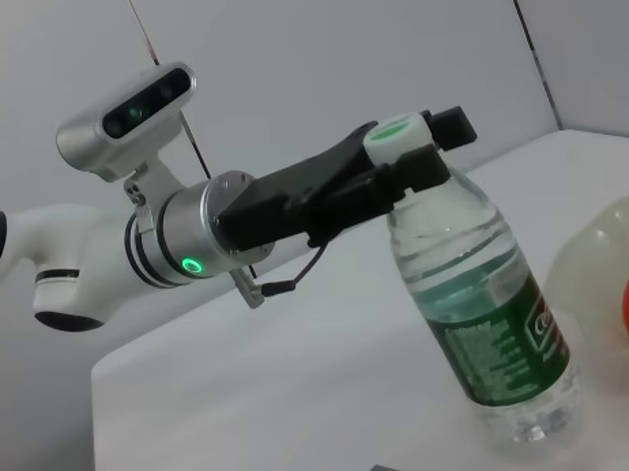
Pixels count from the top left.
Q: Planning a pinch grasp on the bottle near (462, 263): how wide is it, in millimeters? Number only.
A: 60
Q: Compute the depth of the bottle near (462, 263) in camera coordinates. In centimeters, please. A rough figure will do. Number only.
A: 42
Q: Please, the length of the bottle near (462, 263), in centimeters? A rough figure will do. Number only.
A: 16
